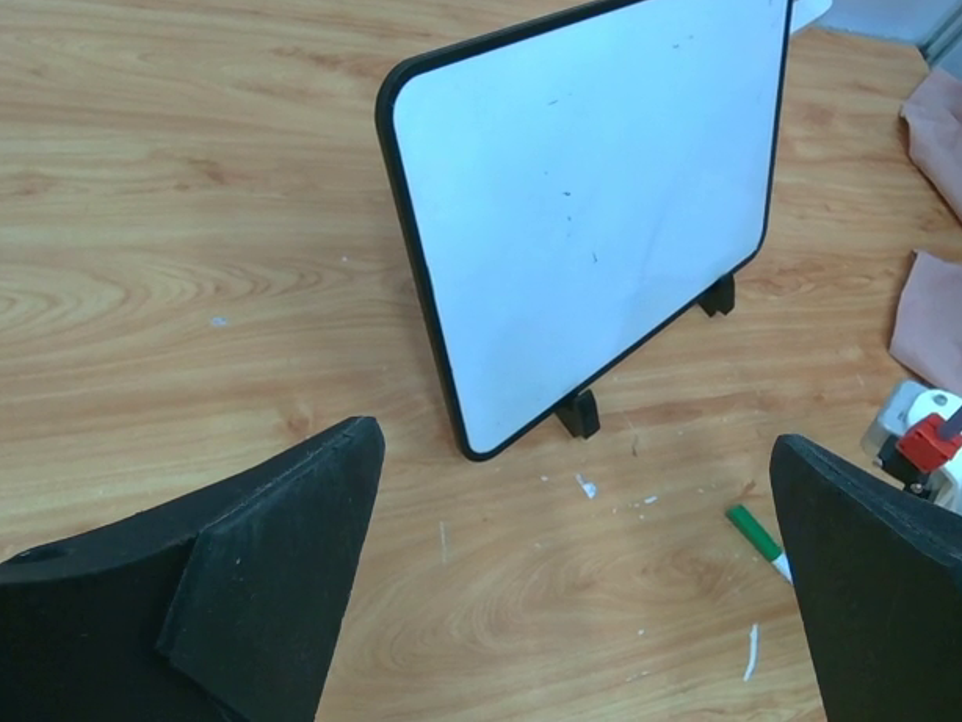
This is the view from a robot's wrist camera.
How far does the TCP still need to travel forward to reach the level of the whiteboard seen at <580, 127>?
A. 8.2 inches
B. 2.6 inches
C. 4.6 inches
-> A. 8.2 inches
How far does the TCP still need to travel forward to reach the level of the green marker seen at <737, 514>?
A. 2.5 inches
B. 4.7 inches
-> B. 4.7 inches
What left-right shift would put the TCP in line with the green marker seen at <737, 514>?
A. left 4.0 inches
B. right 4.0 inches
-> B. right 4.0 inches
